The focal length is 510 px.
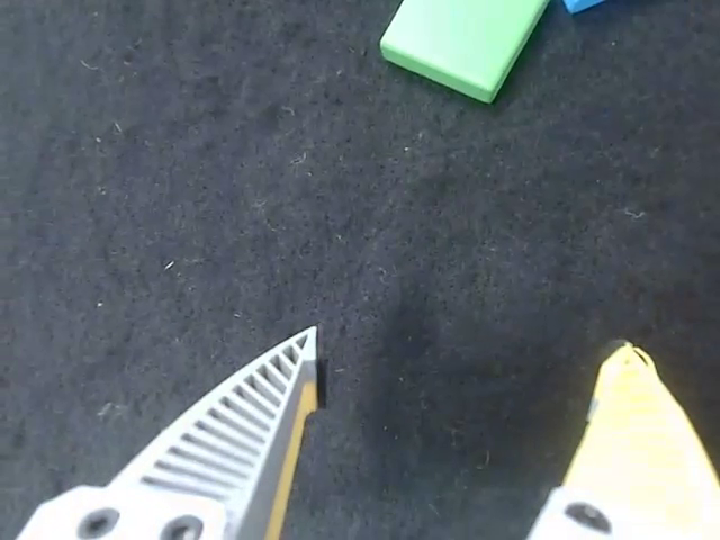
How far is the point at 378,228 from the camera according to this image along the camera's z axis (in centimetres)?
14.5

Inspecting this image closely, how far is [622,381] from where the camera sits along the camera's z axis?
0.354 ft

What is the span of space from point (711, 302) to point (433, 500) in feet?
0.276

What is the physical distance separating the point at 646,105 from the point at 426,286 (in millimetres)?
74

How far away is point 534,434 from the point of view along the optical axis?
129 mm

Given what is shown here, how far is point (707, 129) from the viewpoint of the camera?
0.426ft

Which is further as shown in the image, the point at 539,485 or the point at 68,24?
the point at 68,24

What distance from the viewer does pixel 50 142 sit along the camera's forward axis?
0.173 meters

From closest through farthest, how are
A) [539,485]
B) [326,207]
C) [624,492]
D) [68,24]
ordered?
1. [624,492]
2. [539,485]
3. [326,207]
4. [68,24]

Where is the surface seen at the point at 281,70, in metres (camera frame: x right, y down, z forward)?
(-0.021, -0.060, 0.158)

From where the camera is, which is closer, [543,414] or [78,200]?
[543,414]

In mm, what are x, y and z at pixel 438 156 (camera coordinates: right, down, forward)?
(25, -30, 144)

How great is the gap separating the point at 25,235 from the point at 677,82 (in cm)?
19.9

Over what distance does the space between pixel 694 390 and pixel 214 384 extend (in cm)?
12.4

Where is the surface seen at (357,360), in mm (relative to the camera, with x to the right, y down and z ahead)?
(2, 27, 141)

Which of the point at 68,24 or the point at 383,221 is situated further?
the point at 68,24

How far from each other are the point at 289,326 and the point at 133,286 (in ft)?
0.172

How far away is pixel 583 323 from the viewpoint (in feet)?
0.426

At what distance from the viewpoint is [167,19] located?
17.0cm

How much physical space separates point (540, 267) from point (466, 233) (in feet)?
0.069

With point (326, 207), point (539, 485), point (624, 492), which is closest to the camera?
point (624, 492)

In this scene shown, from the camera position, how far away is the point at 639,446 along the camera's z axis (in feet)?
0.293

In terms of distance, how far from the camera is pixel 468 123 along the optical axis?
0.143 m
